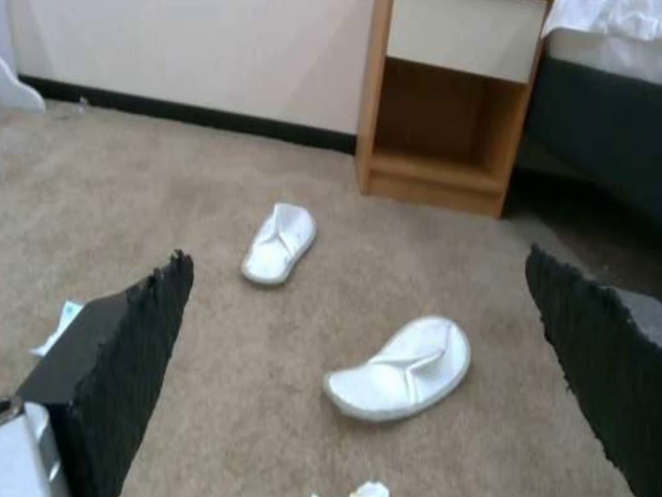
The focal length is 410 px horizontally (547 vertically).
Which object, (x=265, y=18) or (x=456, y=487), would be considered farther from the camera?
(x=265, y=18)

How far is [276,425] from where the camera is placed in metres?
0.495

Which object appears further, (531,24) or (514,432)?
(531,24)

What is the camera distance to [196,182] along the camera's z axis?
1.019 meters

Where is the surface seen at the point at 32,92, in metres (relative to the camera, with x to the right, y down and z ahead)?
(-0.902, -0.353, 1.250)

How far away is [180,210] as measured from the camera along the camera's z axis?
894 mm

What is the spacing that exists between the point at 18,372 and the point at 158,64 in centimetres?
103.1

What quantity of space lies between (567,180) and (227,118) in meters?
1.186

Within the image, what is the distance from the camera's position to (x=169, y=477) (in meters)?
0.420

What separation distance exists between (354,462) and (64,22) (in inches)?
54.78

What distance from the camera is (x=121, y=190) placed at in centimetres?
92.7

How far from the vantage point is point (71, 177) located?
93.9 centimetres

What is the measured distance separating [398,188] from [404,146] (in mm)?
186

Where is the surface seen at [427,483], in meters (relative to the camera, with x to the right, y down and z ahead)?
(0.111, 0.202, 0.465)

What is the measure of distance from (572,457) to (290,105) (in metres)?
1.122

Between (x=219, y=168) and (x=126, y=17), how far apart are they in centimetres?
53.1

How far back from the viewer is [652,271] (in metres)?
1.034

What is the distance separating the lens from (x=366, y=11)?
1.296m

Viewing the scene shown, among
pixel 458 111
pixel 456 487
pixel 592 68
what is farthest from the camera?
pixel 458 111

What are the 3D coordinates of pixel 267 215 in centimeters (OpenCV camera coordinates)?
(-14.5, -5.5, 94.0)

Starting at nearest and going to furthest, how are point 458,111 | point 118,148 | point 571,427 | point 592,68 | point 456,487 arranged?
point 456,487 → point 571,427 → point 592,68 → point 118,148 → point 458,111

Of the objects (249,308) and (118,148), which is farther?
(118,148)

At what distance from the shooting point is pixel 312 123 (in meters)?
1.410
